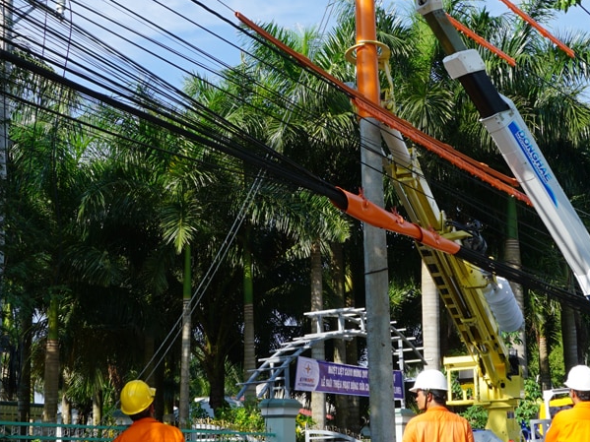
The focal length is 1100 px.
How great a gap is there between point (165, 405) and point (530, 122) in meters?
16.3

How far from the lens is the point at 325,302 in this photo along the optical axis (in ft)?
99.5

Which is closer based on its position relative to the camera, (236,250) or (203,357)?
(236,250)

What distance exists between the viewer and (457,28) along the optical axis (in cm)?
1545

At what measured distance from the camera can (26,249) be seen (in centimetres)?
1130

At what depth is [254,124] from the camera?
24.4 metres

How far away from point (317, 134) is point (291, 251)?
4718mm

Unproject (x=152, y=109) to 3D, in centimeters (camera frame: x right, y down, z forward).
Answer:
(-136, -106, 1055)

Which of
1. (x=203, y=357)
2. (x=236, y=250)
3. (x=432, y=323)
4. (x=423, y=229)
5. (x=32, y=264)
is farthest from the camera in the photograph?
(x=203, y=357)

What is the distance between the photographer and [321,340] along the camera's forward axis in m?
21.9

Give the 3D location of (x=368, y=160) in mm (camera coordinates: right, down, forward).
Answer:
(910, -740, 13582)

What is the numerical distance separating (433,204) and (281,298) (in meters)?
16.6

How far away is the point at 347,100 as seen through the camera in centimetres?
2409

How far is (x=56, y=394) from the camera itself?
2741 centimetres

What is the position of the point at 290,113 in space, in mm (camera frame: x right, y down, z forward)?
(-106, -2354, 24219)

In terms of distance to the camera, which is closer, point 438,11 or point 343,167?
point 438,11

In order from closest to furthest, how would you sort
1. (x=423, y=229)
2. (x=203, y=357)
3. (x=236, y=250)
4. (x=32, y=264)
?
(x=32, y=264) → (x=423, y=229) → (x=236, y=250) → (x=203, y=357)

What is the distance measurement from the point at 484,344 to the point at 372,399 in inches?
214

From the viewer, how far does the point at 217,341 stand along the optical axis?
1257 inches

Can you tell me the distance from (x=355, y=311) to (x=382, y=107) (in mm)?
7292

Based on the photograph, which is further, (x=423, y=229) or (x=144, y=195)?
(x=144, y=195)

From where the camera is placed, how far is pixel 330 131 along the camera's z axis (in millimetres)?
24192

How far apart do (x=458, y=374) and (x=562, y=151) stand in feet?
30.2
